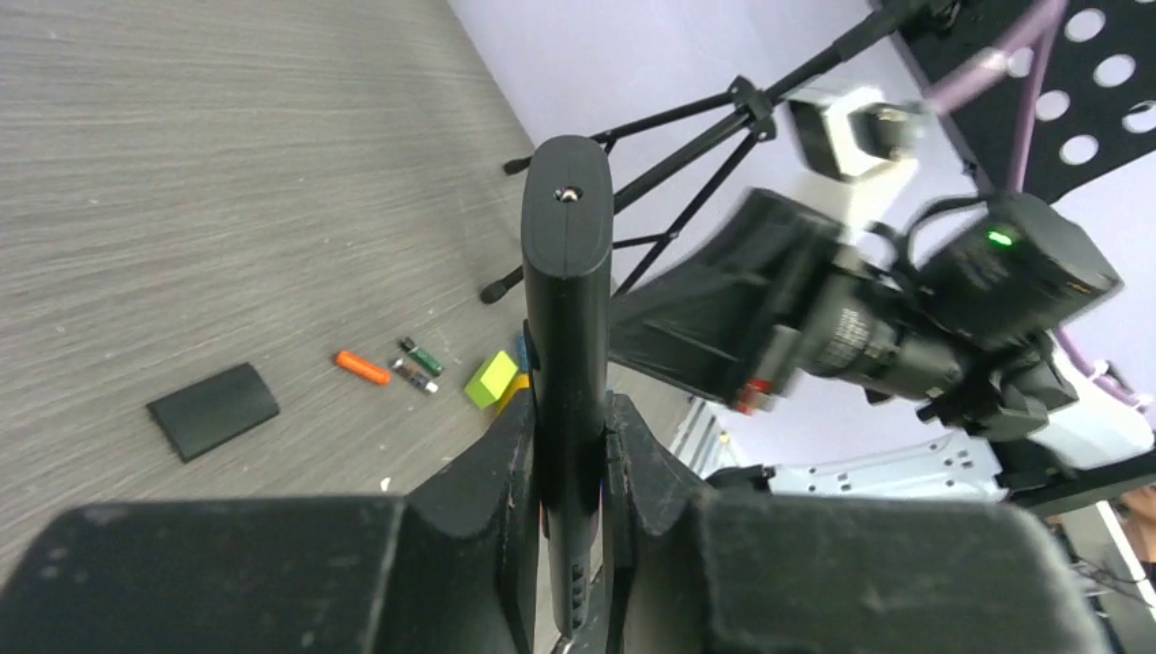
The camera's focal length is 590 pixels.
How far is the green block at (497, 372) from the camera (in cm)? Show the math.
Actual size ≈ 5.3 cm
Edge pixels: (475, 402), (509, 357)
Apparent size = √((509 − 475)² + (402 − 357)²) = 56 px
Distance = focal length × actual size / apparent size = 590 × 5.3 / 56 = 55.8 cm
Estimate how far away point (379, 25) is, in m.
0.678
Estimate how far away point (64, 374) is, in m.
0.305
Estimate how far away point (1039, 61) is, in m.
0.480
